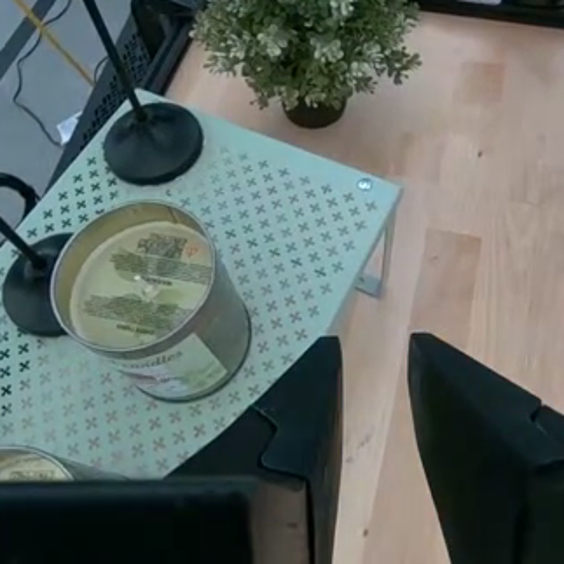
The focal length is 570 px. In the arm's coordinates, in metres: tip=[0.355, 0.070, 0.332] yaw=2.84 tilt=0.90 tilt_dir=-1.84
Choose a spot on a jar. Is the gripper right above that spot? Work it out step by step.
Jar: pixel (147, 299)
Where the gripper would land: (351, 530)
Gap right in the picture ≈ -0.094 m
Gap up in the picture ≈ 0.077 m
Picture right, in the arm's axes = (cos(yaw), sin(yaw)) = (cos(2.84), sin(2.84)) = (-0.955, 0.297)
Picture up, in the arm's axes = (-sin(yaw), cos(yaw)) = (-0.297, -0.955)
Move = gap right × picture right + gap up × picture up = -0.094 × (-0.955, 0.297) + 0.077 × (-0.297, -0.955) = (0.067, -0.101) m
Target = tip + move = (0.355, 0.070) + (0.067, -0.101) = (0.422, -0.031) m
Distance to move = √(0.067² + (-0.101)²) = 0.121 m
Lined up (within 0.02 m)? 0.121 ≥ 0.02, so no
